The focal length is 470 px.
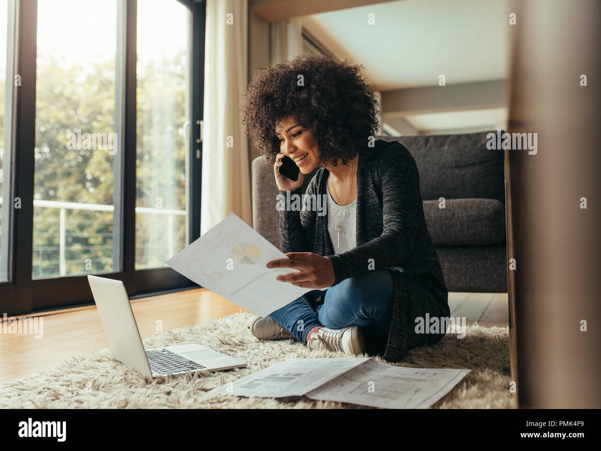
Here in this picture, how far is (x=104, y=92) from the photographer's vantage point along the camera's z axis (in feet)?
11.7

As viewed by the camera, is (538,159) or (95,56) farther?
(95,56)

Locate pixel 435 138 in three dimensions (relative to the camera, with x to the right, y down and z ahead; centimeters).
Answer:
(68, -43, 238)

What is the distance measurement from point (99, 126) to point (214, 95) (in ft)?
3.89

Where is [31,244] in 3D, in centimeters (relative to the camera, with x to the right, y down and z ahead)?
(-120, 9, 212)

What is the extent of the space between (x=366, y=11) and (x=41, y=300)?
367cm

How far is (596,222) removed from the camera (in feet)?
1.18

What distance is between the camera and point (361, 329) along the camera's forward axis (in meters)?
1.11

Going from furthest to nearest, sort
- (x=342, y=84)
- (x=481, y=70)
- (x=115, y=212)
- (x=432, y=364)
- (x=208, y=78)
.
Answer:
(x=481, y=70) → (x=208, y=78) → (x=115, y=212) → (x=342, y=84) → (x=432, y=364)

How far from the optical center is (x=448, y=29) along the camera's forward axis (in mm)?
4678

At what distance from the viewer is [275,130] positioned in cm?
142

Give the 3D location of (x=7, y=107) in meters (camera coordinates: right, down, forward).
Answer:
(-1.29, -0.52, 2.10)

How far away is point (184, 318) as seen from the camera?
1.93 meters

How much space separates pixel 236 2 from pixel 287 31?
0.78m

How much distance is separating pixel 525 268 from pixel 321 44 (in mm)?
4868

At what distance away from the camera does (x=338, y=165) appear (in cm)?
129

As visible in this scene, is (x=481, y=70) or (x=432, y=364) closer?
(x=432, y=364)

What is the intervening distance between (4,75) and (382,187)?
1.96 metres

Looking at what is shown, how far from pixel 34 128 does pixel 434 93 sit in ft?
17.7

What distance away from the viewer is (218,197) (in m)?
3.22

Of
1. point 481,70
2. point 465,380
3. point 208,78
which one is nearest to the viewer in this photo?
point 465,380

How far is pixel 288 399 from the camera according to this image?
0.80 meters
